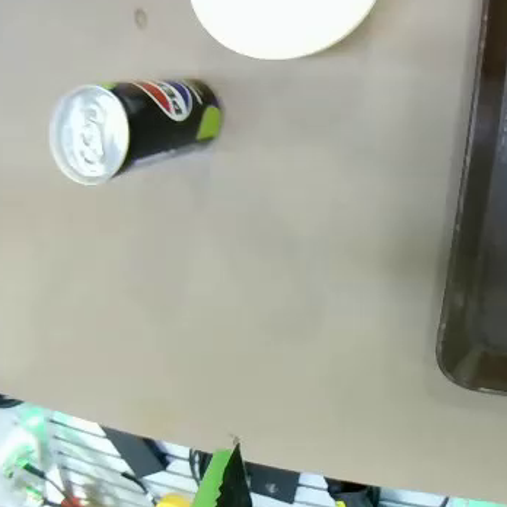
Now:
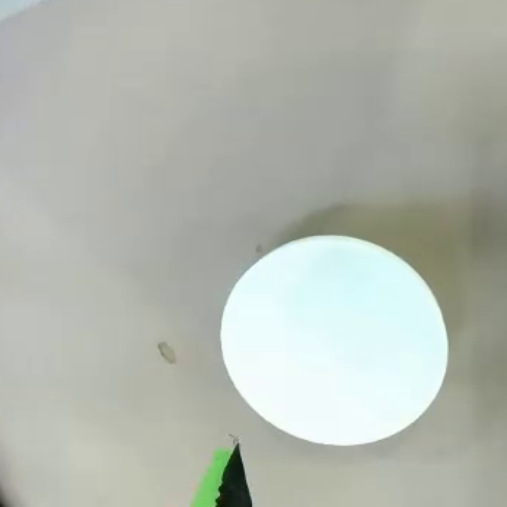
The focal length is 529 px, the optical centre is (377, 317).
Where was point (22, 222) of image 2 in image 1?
out of view
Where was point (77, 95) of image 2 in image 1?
out of view
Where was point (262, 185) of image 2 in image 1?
out of view
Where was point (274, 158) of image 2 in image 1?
out of view
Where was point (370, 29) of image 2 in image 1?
out of view
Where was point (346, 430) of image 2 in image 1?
[278, 41]
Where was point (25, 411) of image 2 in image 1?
out of view
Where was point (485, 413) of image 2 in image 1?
[422, 98]
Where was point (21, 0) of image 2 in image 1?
out of view
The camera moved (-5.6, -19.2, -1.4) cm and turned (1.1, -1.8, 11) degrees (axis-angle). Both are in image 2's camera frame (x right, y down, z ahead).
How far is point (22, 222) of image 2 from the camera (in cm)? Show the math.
In image 1: out of view, so can't triangulate
Estimated depth ≈ 29.7 cm
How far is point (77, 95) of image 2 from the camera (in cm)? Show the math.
In image 1: out of view, so can't triangulate
Estimated depth ≈ 26.1 cm
